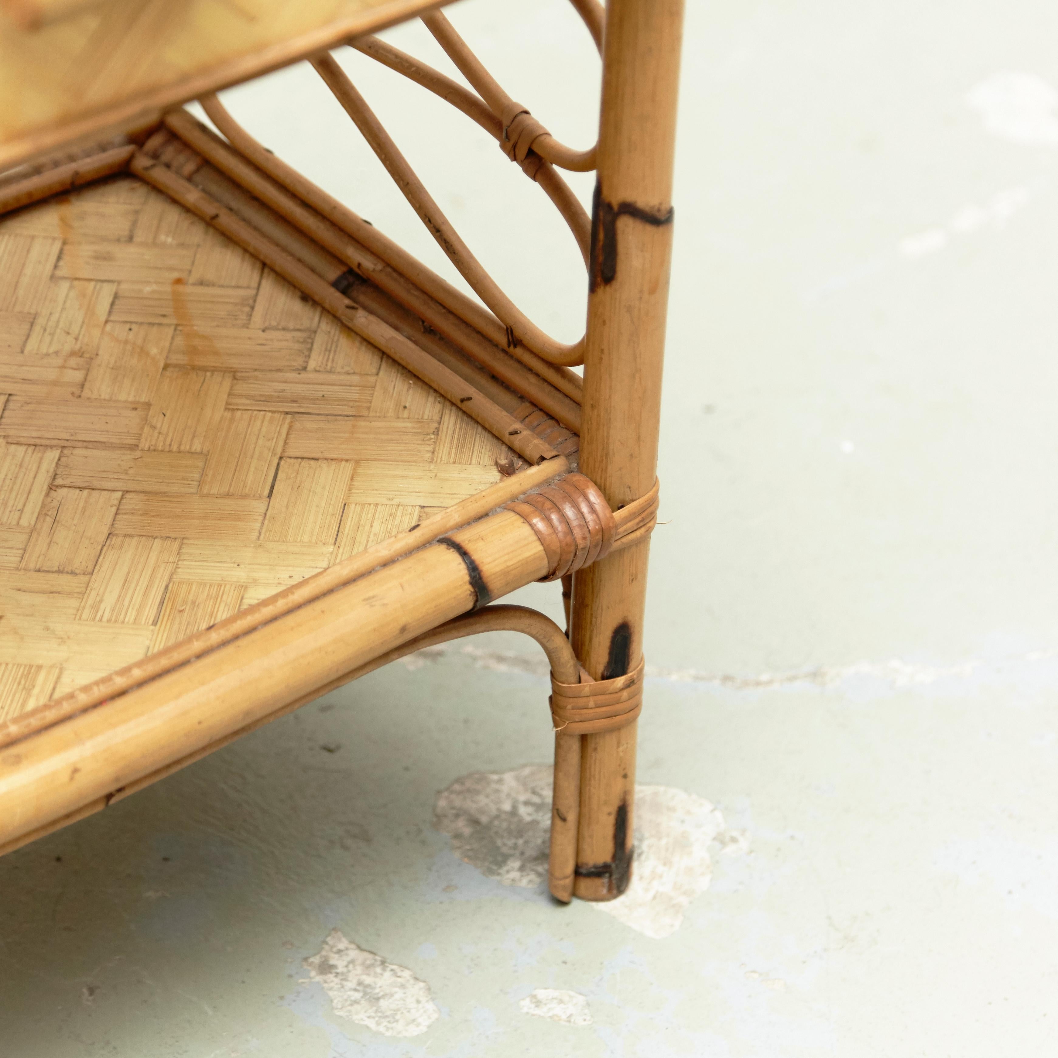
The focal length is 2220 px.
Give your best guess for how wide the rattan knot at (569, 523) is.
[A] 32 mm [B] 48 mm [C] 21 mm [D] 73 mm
A

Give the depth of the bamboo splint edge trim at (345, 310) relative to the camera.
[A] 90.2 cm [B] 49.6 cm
A

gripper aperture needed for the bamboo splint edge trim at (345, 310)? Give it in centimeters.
0.8 cm.

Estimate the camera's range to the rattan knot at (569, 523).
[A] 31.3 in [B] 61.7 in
A

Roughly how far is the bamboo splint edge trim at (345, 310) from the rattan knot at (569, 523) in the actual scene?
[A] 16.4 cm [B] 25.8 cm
A

